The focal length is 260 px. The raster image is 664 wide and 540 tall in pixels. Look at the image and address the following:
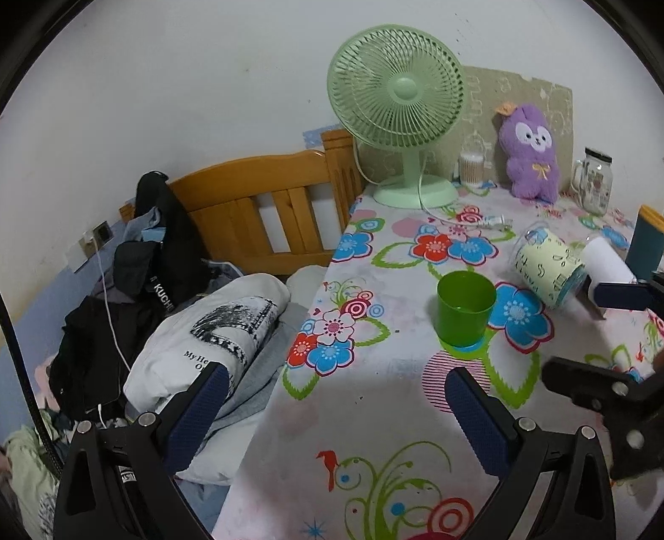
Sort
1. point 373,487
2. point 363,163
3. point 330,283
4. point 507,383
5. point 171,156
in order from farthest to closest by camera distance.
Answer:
1. point 171,156
2. point 363,163
3. point 330,283
4. point 507,383
5. point 373,487

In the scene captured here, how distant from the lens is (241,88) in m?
0.516

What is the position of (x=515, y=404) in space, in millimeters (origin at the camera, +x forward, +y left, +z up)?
(141, -141, -99)

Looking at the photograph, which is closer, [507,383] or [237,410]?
[507,383]

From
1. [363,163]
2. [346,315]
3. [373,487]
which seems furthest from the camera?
[363,163]

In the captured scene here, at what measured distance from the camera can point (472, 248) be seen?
315mm

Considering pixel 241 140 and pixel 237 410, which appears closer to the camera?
pixel 237 410

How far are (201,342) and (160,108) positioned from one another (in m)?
0.741

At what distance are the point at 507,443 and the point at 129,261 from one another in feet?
2.823

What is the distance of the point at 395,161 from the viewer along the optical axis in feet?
1.848

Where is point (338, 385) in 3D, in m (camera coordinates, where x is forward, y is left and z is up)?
(0.197, -0.005, -0.093)

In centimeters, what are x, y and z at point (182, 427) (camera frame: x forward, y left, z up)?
(6.1, 4.8, -4.9)

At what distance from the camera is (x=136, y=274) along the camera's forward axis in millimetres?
588

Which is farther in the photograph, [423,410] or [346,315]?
[346,315]

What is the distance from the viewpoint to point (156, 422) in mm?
57

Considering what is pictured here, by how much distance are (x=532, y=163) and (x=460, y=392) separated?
0.530 metres

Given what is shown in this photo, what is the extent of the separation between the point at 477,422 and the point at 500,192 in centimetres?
55.1

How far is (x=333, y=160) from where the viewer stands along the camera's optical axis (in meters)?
0.554

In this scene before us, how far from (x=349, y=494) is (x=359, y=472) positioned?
17 millimetres

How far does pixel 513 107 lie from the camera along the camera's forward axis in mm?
374

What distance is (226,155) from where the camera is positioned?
0.641m

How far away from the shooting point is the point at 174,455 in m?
0.053

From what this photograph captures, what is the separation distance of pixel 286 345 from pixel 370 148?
1.536 ft
